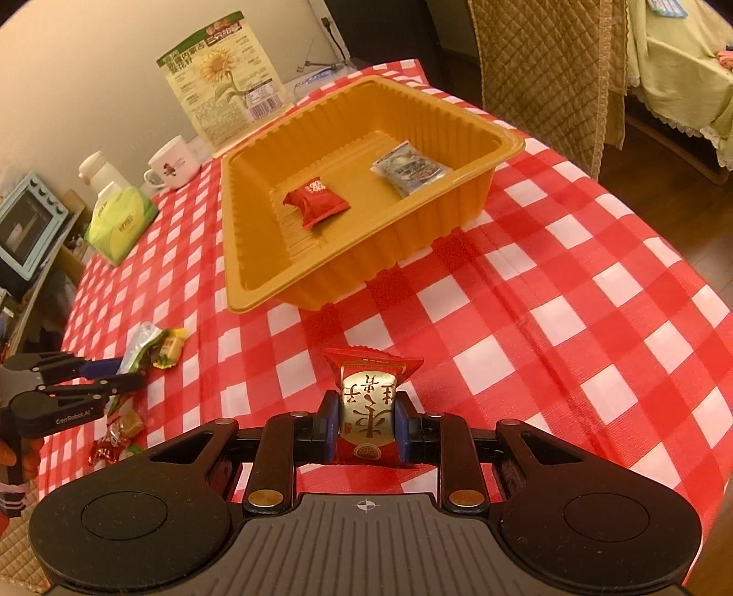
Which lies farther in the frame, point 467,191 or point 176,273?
point 176,273

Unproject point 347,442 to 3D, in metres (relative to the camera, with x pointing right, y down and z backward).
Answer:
(-0.007, 0.049, -0.129)

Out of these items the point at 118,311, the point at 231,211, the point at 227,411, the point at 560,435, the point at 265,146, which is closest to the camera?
the point at 560,435

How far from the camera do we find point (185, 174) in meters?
0.551

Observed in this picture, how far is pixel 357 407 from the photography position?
133 millimetres

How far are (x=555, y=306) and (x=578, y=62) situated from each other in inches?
25.32

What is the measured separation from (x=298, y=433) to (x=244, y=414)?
16.0 centimetres

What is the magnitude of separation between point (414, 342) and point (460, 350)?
31mm

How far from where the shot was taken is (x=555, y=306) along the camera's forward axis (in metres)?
0.193

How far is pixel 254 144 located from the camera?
359 mm

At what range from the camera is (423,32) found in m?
0.779

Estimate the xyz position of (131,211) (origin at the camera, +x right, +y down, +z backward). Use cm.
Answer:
(-42.2, -19.0, -49.2)

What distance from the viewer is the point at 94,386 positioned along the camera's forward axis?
222 millimetres

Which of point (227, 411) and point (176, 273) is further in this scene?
point (176, 273)

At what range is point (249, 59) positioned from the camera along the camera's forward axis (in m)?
0.498

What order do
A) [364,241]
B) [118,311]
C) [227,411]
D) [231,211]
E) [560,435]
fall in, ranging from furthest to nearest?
[118,311]
[231,211]
[227,411]
[364,241]
[560,435]

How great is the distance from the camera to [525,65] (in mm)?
590

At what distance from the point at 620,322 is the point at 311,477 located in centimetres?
21.4

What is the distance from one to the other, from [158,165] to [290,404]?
563 millimetres

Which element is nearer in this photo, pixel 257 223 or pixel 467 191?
pixel 467 191

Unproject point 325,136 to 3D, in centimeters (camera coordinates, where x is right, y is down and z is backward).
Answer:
(-4.9, -21.9, -37.6)

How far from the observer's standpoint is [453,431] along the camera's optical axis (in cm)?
8.5

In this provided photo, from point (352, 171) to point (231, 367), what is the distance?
23.6cm
